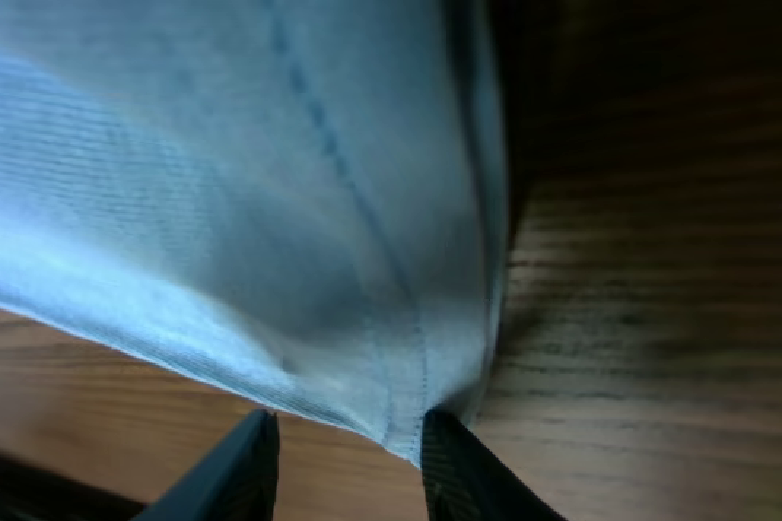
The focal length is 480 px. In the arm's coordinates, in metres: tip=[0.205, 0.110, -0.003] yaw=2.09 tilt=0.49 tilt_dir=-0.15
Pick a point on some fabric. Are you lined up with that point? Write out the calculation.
Fabric: pixel (263, 231)
Spot straight below the gripper: (360, 397)
Offset right in the picture: about -0.018 m
Offset up in the picture: about 0.040 m
Picture right, in the arm's axes = (cos(yaw), sin(yaw)) = (cos(2.09), sin(2.09)) = (-0.496, 0.868)
Picture up, in the arm's axes = (-sin(yaw), cos(yaw)) = (-0.868, -0.496)
Move = offset right * picture right + offset up * picture up = -0.018 * (-0.496, 0.868) + 0.040 * (-0.868, -0.496) = (-0.026, -0.035) m
New position = tip + move = (0.205, 0.110) + (-0.026, -0.035) = (0.179, 0.075) m
Length of the move = sqrt((-0.026)^2 + (-0.035)^2) = 0.044 m
Lined up (within 0.02 m)? 0.044 >= 0.02, so no
